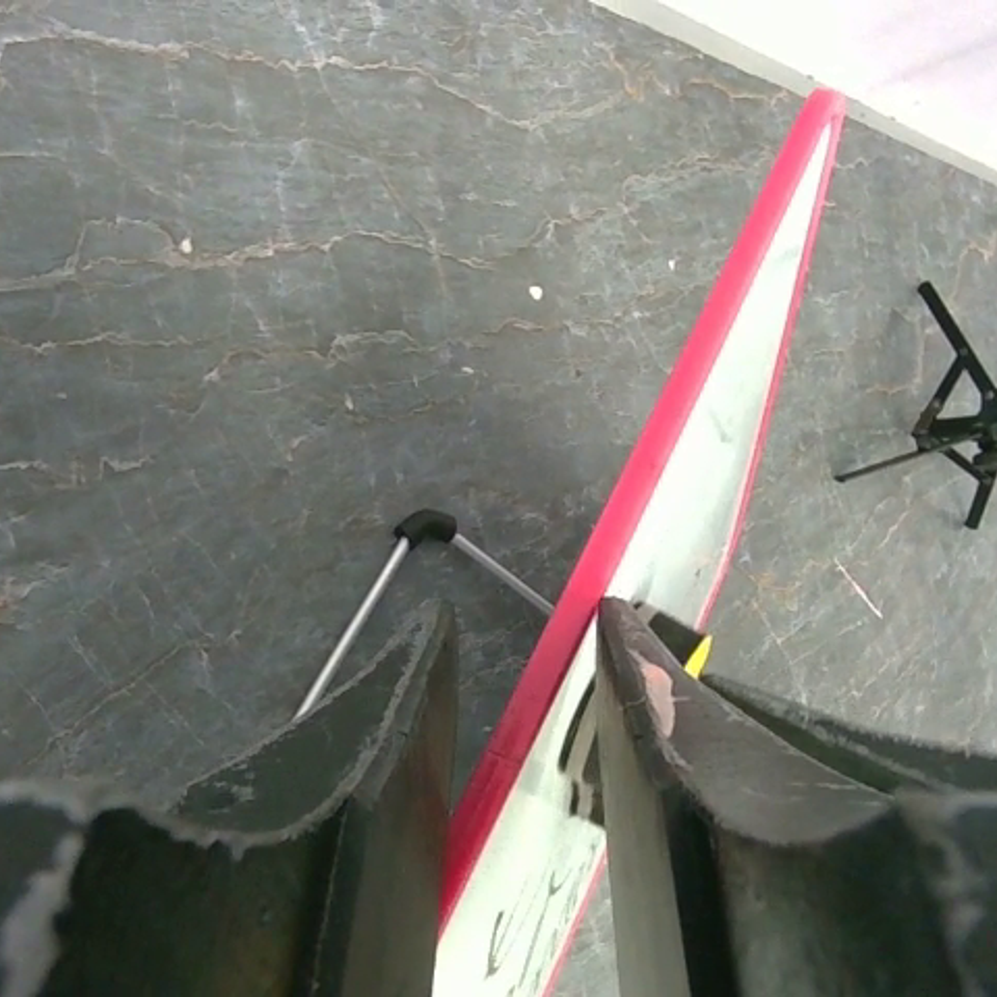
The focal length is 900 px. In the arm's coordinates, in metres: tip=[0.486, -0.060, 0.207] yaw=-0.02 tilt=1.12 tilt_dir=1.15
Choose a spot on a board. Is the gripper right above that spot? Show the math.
Board: at (707, 426)
Where the gripper would land: (162, 601)
Gap right in the picture ≈ 0.048 m
Gap up in the picture ≈ 0.037 m
Picture right, in the arm's axes = (cos(yaw), sin(yaw)) = (cos(-0.02), sin(-0.02)) = (1.000, -0.020)
Picture up, in the arm's axes = (-sin(yaw), cos(yaw)) = (0.020, 1.000)
Move = gap right × picture right + gap up × picture up = 0.048 × (1.000, -0.020) + 0.037 × (0.020, 1.000) = (0.049, 0.036) m
New position = tip + move = (0.486, -0.060) + (0.049, 0.036) = (0.535, -0.024) m
Length of the move = √(0.049² + 0.036²) = 0.061 m
Lined up (within 0.02 m)? 0.061 ≥ 0.02, so no
